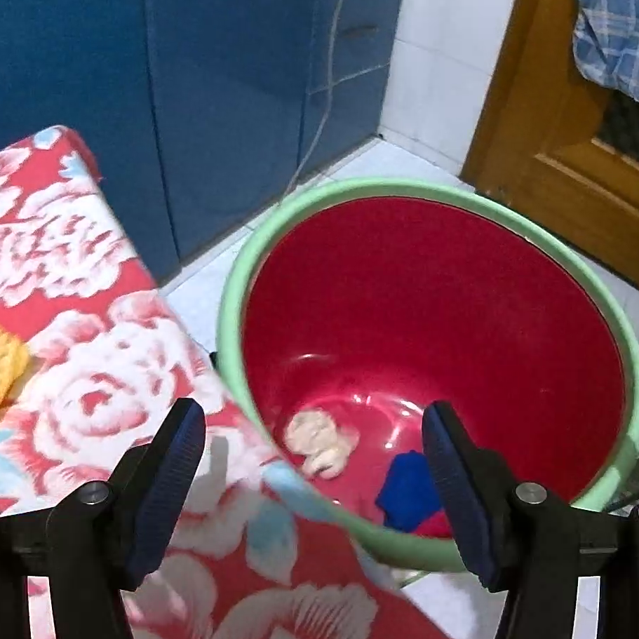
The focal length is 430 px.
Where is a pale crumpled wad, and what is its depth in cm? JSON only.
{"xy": [319, 438], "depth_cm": 39.8}
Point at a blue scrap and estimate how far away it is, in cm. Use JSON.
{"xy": [404, 488], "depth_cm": 36.2}
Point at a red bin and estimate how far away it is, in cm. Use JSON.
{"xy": [433, 306], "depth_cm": 36.0}
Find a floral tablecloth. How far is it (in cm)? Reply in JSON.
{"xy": [102, 347], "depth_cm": 17.6}
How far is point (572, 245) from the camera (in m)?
1.048
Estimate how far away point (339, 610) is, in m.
0.119
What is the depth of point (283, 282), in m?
0.276
